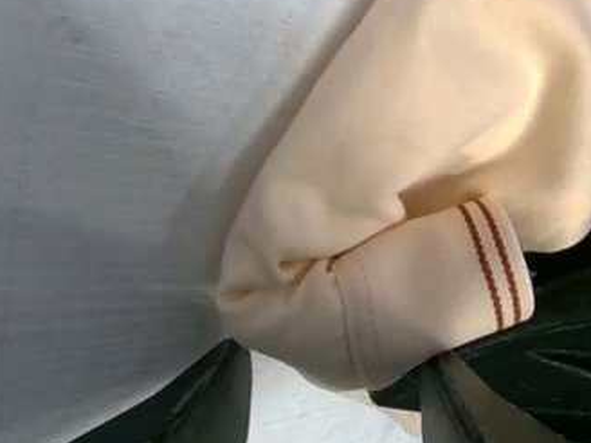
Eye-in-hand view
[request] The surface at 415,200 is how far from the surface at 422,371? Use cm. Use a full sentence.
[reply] Between the surface at 422,371 and the surface at 415,200, the distance is 3.3cm.
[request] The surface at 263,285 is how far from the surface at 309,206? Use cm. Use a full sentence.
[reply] Between the surface at 309,206 and the surface at 263,285, the distance is 1.8cm.
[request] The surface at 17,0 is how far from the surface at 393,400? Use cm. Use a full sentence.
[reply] Between the surface at 393,400 and the surface at 17,0, the distance is 11.0cm.
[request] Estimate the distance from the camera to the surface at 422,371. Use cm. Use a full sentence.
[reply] Relative to the camera, the surface at 422,371 sits at a depth of 13.5cm.
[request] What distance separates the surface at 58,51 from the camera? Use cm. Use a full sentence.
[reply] The z-distance from the camera to the surface at 58,51 is 9.2cm.
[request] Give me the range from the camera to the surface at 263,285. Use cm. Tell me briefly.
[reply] The depth of the surface at 263,285 is 13.1cm.
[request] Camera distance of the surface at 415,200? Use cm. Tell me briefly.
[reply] Measured from the camera, the surface at 415,200 is 13.4cm away.
